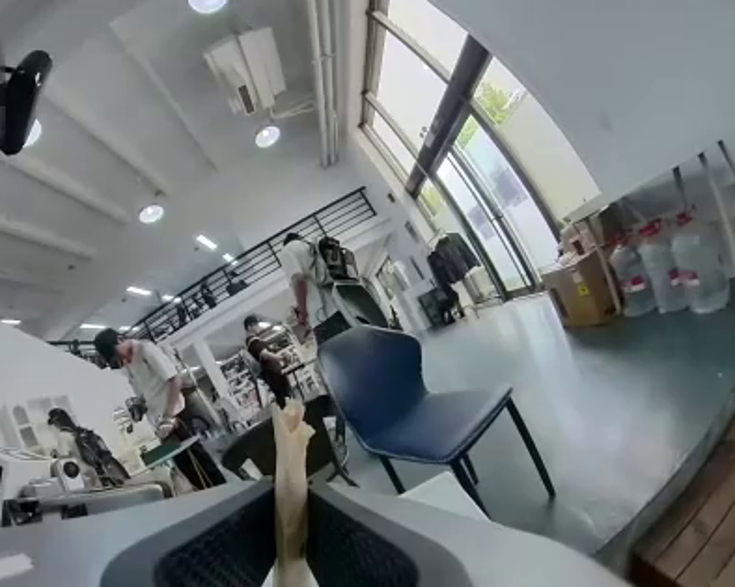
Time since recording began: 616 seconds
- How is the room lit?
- It is lit by daylight from the tall windows and by lamps on the ceiling.
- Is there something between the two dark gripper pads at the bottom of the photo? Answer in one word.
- Yes
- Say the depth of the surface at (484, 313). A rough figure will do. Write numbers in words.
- Four hundred thirty-one centimetres.
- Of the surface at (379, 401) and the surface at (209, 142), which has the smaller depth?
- The surface at (379, 401).
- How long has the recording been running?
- 616 seconds
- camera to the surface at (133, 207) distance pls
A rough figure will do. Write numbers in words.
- Five hundred one centimetres.
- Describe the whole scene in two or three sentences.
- This is a bright, high-ceilinged indoor workspace seen at a tilt, with a dark blue chair near the middle and a few people standing further back. Tall windows and a glass door are on the right, near a cardboard box and large clear bottles. A balcony with a black railing runs across the back.
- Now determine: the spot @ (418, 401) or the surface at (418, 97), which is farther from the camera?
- The surface at (418, 97).
